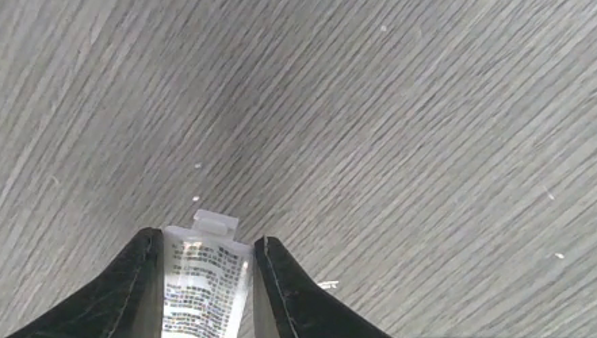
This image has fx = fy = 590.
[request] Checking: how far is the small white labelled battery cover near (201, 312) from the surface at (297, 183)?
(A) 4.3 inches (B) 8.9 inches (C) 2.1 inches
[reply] C
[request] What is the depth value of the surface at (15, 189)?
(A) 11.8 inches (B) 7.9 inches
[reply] B
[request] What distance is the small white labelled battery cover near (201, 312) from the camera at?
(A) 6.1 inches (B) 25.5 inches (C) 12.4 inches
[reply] A
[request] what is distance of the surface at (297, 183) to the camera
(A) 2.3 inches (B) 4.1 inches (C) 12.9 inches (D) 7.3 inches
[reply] D
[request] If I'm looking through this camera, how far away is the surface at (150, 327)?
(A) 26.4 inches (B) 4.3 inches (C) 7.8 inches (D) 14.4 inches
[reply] B
